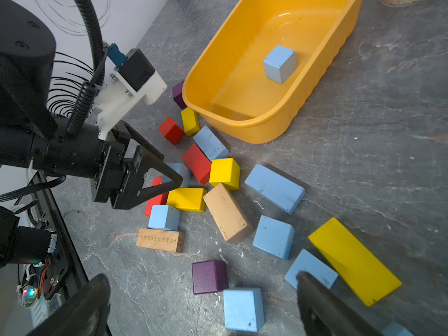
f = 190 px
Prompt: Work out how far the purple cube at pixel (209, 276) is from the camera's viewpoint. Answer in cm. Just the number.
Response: 20.0

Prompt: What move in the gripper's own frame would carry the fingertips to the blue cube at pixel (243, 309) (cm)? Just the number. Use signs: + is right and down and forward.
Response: 3.7, 9.5, 4.2

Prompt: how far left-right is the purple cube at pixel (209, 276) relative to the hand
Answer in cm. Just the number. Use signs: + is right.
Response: 0.6

